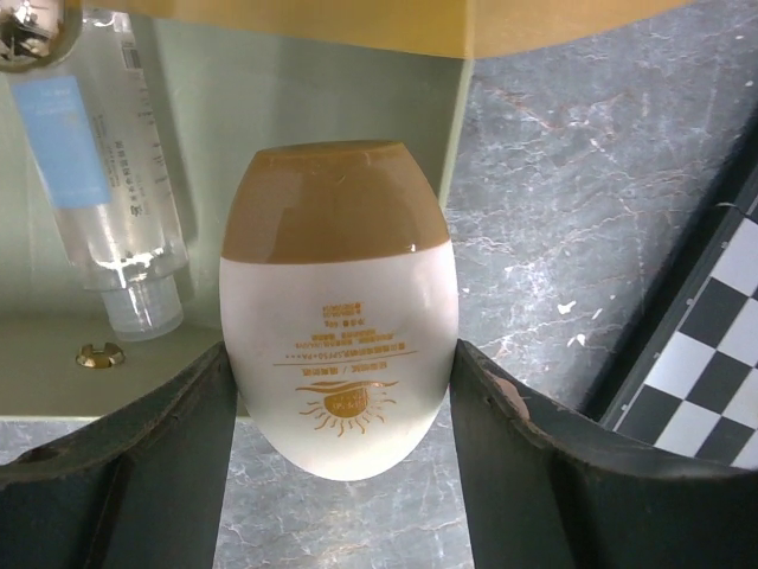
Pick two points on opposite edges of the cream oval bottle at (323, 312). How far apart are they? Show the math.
Real span ~ 5.9 cm
Endpoints: (222, 319), (457, 304)
Apparent span = sqrt((457 - 222)**2 + (319 - 304)**2) = 235 px
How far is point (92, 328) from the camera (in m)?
0.222
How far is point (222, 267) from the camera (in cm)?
12.7
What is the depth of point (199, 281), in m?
0.241
